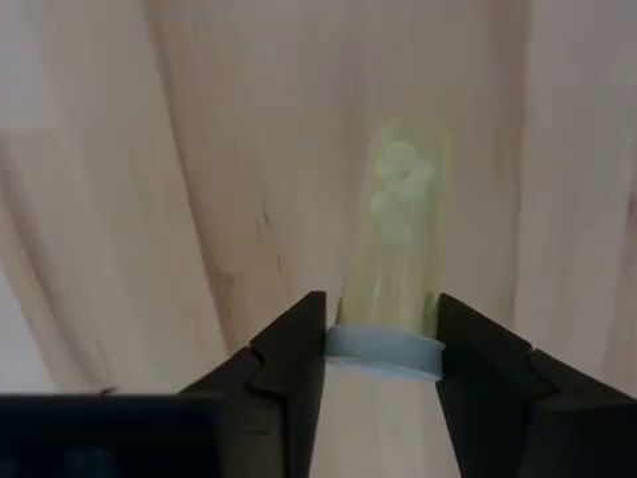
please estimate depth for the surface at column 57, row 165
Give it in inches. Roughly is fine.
7 inches.
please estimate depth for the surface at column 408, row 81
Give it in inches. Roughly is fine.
7 inches.
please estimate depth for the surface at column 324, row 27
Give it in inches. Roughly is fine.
6 inches.
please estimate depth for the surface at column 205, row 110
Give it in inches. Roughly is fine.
7 inches.
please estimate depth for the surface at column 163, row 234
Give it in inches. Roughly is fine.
8 inches.
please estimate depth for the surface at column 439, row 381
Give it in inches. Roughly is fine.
4 inches.
